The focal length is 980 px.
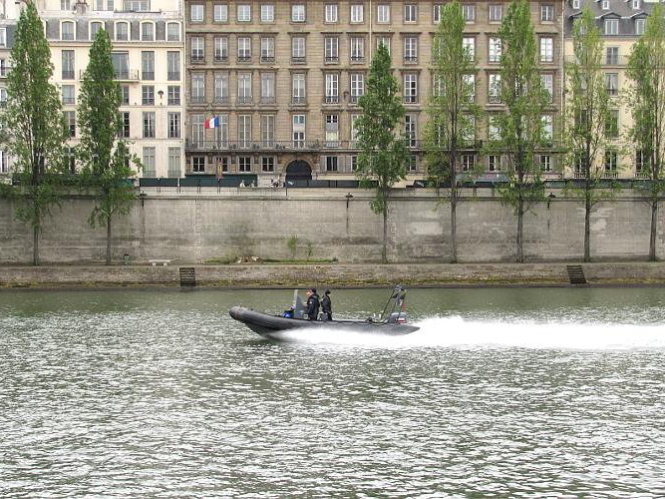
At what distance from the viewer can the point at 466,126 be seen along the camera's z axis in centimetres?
7596

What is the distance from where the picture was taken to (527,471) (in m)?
23.4

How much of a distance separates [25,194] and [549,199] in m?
39.7

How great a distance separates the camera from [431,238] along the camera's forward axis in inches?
3038

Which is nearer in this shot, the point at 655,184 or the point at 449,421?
the point at 449,421

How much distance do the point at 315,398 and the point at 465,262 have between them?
4585 centimetres

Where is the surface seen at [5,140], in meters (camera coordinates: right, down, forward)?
(-23.71, -7.92, 70.57)

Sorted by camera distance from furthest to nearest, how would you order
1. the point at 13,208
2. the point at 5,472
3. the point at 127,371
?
1. the point at 13,208
2. the point at 127,371
3. the point at 5,472

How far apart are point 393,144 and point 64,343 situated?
38.6 meters

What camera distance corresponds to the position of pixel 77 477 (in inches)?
902

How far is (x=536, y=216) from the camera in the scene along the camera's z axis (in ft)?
254

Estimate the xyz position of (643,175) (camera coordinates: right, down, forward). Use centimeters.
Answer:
(2519, -602, 7980)

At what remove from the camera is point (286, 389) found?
32758 millimetres

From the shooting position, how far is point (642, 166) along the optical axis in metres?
78.0

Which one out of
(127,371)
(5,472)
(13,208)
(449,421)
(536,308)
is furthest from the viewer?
(13,208)

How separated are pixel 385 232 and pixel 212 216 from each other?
1340 centimetres

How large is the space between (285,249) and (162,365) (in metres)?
39.5

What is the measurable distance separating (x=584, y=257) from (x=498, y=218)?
7.25 m

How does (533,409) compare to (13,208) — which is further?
(13,208)

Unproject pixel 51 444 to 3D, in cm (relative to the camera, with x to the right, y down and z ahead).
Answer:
(-745, 516, 2580)

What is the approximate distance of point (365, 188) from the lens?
76.2m

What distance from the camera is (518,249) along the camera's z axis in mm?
75785

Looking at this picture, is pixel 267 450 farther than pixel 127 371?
No
